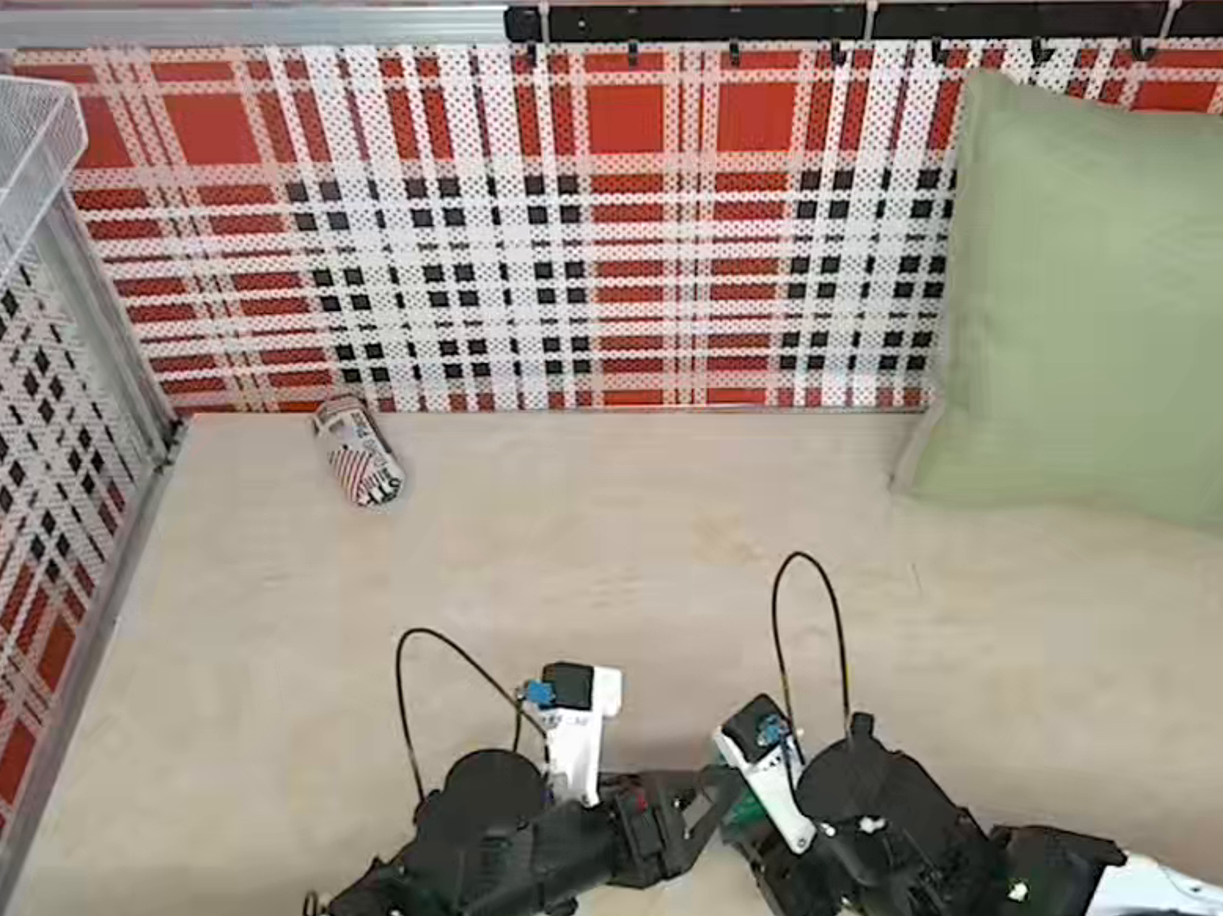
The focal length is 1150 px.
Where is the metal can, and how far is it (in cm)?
(351, 436), 118.5 cm
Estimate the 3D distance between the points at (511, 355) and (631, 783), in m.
0.63
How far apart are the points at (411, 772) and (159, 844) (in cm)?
42.8
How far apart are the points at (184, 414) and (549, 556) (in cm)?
46.5
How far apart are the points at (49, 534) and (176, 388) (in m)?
0.23
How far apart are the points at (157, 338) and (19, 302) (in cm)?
16.4
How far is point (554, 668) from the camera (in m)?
0.76
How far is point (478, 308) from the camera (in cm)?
118.3
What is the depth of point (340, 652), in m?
1.07
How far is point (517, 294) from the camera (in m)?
1.18
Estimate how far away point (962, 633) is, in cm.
107.1
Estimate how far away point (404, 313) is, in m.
1.19
